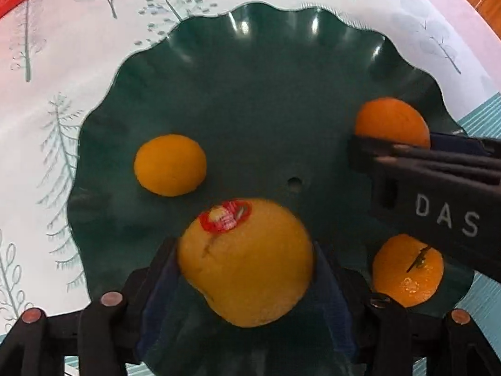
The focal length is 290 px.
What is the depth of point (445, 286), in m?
0.12
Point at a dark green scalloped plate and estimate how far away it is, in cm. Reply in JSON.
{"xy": [268, 86], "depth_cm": 17.1}
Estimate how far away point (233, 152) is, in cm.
15.8
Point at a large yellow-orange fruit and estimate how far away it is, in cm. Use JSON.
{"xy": [247, 255], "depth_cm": 9.1}
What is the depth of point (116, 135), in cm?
14.5
